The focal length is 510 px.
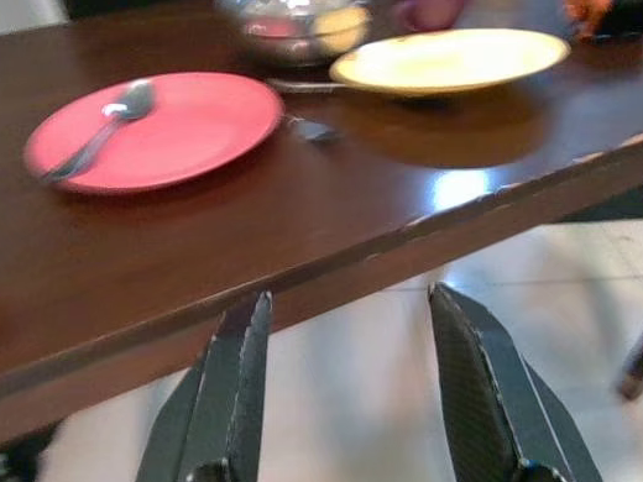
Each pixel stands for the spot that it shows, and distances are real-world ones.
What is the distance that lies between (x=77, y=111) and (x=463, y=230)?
360 millimetres

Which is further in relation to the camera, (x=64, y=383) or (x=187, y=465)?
(x=64, y=383)

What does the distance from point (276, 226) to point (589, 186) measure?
0.25m

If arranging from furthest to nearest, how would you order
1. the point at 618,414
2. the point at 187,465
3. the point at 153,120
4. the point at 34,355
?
the point at 618,414
the point at 153,120
the point at 34,355
the point at 187,465

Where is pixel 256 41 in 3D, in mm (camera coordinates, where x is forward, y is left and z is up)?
(500, 65, 200)

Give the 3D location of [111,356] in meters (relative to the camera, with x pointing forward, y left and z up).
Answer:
(0.283, 0.120, -0.066)

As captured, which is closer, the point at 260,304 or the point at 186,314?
the point at 260,304

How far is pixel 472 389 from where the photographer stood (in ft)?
0.27

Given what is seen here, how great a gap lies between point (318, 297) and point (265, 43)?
11.46 inches

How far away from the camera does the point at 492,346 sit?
0.276 ft

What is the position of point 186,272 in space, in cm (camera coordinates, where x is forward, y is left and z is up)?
(31.8, 8.6, -2.0)

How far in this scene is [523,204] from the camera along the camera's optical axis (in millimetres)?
371

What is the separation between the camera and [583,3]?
0.54 m

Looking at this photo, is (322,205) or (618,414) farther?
(618,414)

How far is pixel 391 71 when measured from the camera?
0.52 metres

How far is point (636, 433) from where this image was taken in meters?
0.90

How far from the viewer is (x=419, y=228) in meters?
0.34

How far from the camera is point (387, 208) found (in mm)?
355

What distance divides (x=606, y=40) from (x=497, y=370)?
603 millimetres

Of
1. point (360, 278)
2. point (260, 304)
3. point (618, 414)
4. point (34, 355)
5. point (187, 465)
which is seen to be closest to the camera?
point (187, 465)

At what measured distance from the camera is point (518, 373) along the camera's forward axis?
7.9 cm

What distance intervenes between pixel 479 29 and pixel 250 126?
354 mm
